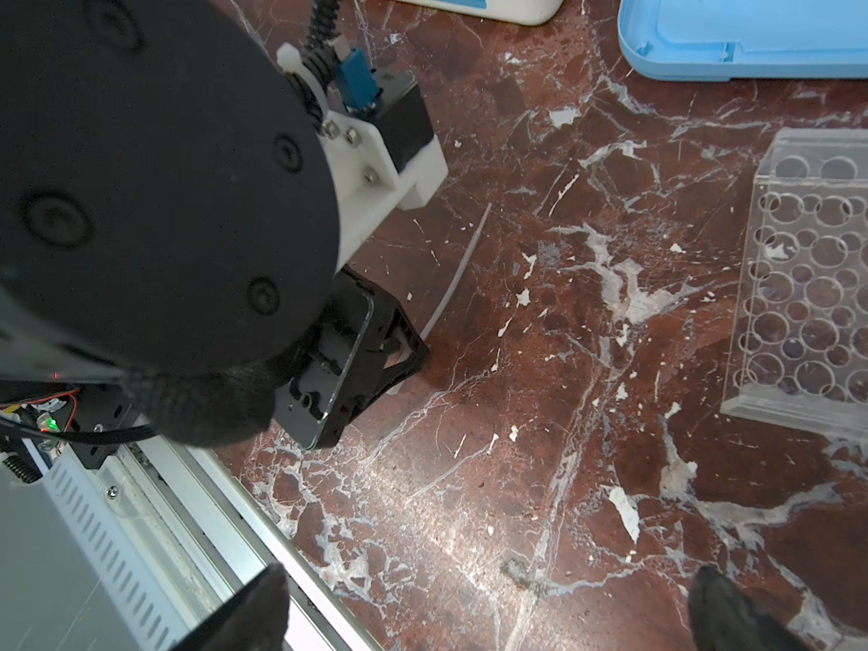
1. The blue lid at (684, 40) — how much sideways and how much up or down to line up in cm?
13.3 cm right, then 14.2 cm up
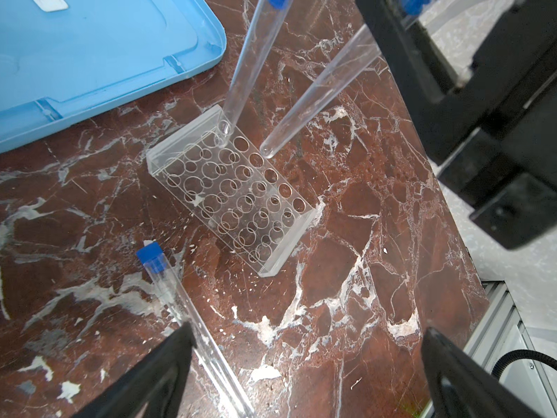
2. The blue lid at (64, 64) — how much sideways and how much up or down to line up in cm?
18.9 cm left, then 10.0 cm up
